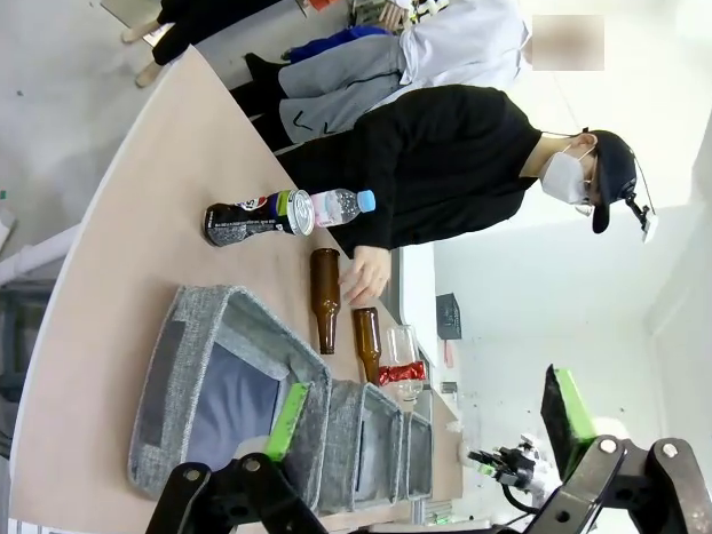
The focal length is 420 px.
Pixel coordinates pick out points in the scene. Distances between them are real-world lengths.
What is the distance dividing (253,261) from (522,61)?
1.150 m

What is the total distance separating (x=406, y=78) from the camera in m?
1.200

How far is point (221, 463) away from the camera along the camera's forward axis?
0.450 m

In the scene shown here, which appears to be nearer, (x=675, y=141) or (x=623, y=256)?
(x=675, y=141)

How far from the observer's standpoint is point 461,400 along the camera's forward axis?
11.714ft

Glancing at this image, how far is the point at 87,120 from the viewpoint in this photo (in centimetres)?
113.0

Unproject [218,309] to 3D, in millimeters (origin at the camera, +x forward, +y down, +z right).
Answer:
(381, 40, -132)

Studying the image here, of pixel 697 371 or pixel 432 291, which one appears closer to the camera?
pixel 432 291

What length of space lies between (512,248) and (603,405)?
182.2 centimetres

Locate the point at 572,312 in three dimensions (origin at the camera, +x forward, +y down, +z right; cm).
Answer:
(318.8, 38.3, 184.6)

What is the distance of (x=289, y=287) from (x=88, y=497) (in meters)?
0.466

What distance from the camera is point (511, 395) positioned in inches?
134.75

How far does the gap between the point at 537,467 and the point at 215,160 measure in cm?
101.9

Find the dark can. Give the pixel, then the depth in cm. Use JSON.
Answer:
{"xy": [247, 216], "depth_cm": 48.0}

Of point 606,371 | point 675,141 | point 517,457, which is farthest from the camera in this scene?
point 606,371

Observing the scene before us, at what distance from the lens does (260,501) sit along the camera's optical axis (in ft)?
0.275

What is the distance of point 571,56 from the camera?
1.153 metres

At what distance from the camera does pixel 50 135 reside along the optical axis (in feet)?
3.244
